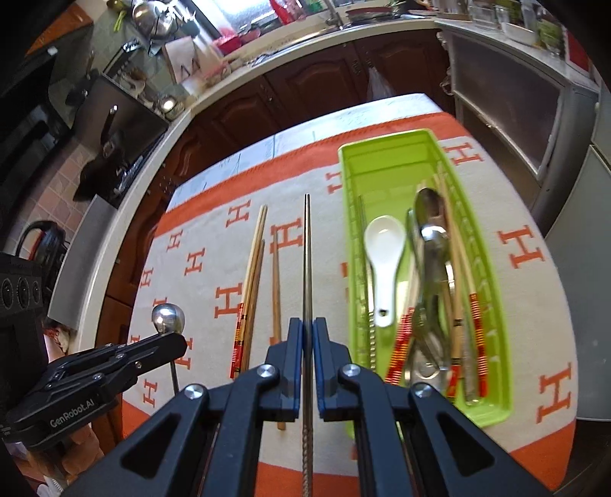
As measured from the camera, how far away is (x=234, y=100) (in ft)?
2.461

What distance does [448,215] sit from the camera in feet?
0.617

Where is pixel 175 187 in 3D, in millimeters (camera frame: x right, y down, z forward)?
(-444, -257, 671)

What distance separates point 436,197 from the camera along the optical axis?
0.648 ft

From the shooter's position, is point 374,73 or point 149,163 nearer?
point 149,163

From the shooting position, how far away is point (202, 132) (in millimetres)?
831

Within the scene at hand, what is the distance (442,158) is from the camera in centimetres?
20.0

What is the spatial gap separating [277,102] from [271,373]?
99.1cm

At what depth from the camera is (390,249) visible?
214 mm

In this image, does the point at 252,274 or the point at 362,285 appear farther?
the point at 252,274

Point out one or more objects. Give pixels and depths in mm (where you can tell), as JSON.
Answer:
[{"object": "steel chopstick", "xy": [307, 249]}, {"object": "white spoon", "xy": [384, 245], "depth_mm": 220}, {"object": "table", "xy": [534, 306]}, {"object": "green tray", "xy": [386, 143], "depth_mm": 246}]

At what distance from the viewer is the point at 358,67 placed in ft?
2.106

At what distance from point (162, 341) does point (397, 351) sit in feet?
0.589

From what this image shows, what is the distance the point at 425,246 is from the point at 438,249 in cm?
1.4

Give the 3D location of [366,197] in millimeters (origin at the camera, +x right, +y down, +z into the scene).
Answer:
(72, -78, 266)

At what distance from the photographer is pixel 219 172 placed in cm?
48.0

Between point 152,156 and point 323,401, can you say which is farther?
point 152,156

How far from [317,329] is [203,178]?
1.743 feet
